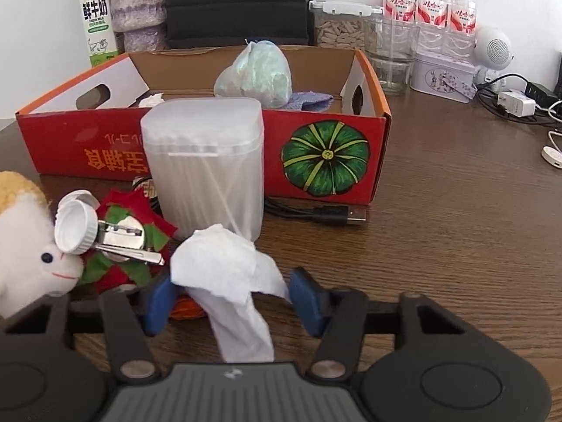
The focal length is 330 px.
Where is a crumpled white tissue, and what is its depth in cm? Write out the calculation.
Pixel: (221, 266)
Opposite edges: (206, 314), (277, 267)
Apparent span = √((277 − 206)² + (314 − 267)²) = 85 px
True span ≈ 3.5 cm
Depth = focal length × true span ÷ apparent span = 330 × 3.5 ÷ 85 = 13.6 cm
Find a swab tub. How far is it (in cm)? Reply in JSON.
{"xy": [206, 161], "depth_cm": 16.7}
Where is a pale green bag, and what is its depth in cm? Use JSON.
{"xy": [256, 76], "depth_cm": 24.6}
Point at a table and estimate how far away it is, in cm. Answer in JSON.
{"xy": [452, 231], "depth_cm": 19.8}
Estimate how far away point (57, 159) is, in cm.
28.1
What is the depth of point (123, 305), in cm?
8.2
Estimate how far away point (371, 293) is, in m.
0.168
